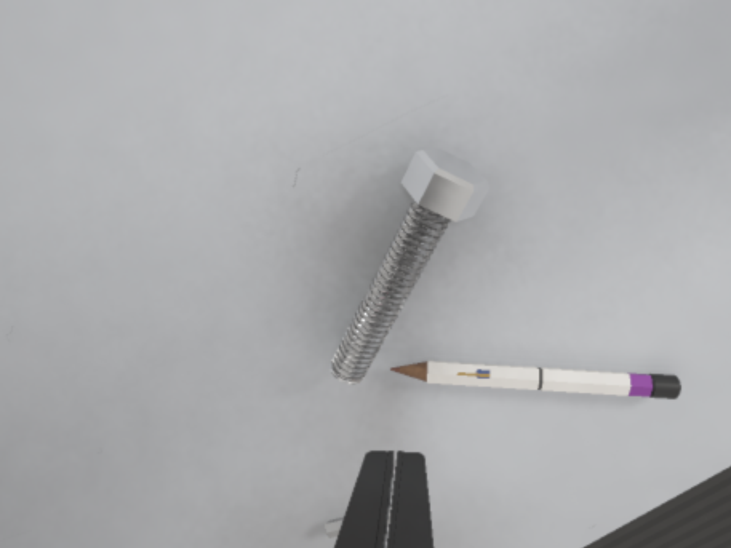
- distance from the bolt @ (x=410, y=251) to point (x=162, y=21) (centimetres): 11.3
- more remote of the pencil @ (x=544, y=379) and the bolt @ (x=410, y=251): pencil
- distance camera to point (x=162, y=21) (centimetres): 20.3
